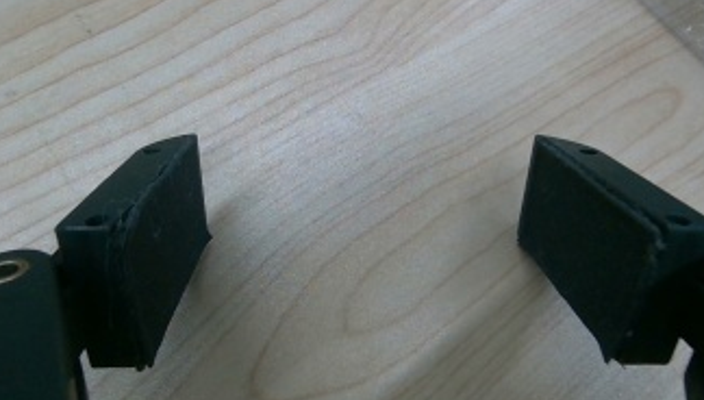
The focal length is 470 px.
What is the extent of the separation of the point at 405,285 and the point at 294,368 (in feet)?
0.093

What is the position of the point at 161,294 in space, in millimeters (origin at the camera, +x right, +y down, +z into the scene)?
(-31, 16, 77)

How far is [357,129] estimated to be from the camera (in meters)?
0.116

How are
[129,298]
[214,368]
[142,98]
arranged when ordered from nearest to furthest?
[129,298] → [214,368] → [142,98]

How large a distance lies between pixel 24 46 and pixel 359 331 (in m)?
0.113

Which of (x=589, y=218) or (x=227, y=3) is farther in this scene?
(x=227, y=3)

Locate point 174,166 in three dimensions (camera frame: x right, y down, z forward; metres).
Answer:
(-0.031, -0.006, 0.081)

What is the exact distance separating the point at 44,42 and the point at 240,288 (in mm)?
87

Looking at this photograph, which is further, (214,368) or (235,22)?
(235,22)

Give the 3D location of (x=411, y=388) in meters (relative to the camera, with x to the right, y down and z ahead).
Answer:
(0.012, 0.037, 0.094)

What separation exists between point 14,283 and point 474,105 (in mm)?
103

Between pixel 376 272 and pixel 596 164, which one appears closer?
pixel 596 164

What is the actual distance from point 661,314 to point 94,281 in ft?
0.259

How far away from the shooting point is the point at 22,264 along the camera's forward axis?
6.4cm

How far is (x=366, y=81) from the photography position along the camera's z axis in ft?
0.400

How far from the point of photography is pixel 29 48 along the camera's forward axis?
0.394 feet

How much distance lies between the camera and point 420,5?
5.23 inches

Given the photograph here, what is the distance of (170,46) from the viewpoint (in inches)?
4.84

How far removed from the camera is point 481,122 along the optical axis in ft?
0.390

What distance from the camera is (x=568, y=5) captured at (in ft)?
0.446

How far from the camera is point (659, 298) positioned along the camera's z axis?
0.215ft

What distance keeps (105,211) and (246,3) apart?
85 mm

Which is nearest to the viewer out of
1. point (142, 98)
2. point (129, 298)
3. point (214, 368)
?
point (129, 298)
